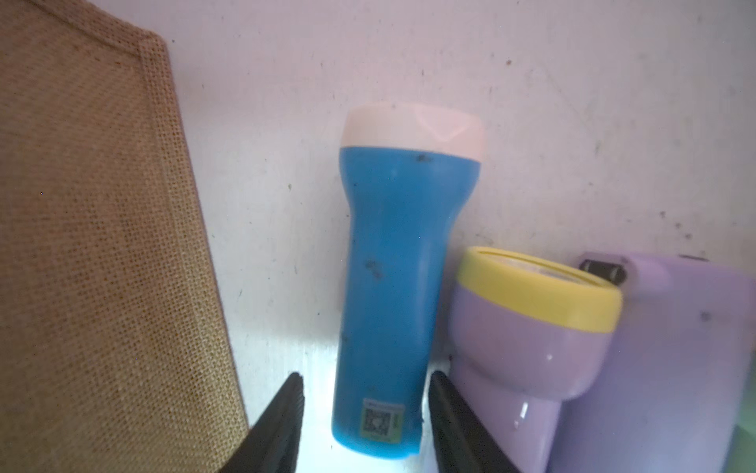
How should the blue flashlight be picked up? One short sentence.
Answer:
Grip it gently but firmly around its narrow body, taking care not to knock the item beside it.
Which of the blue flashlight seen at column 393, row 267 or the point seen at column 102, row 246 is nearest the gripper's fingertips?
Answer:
the blue flashlight
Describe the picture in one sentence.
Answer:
A blue flashlight with a pale head lies on a whitish surface between two dark gripper fingers, with a purple and yellow flashlight-shaped object and another purple item to its right and brown woven material to its left.
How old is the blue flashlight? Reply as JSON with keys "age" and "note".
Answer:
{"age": null, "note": "The photo can't show how old it is."}
